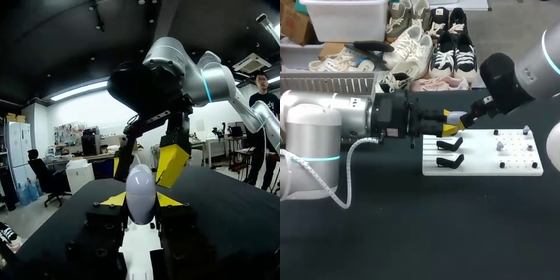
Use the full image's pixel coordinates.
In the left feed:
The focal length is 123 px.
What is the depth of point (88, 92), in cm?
304.5
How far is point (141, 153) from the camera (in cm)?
311.1
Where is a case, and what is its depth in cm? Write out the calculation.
Pixel: (140, 191)
Endpoints: (125, 194), (156, 194)
Size in pixels = 156 − 125 = 31 px
Real size ≈ 2.4 cm
Distance = focal length × real size / size in pixels = 123 × 2.4 / 31 = 9.5 cm
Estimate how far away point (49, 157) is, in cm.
250.9
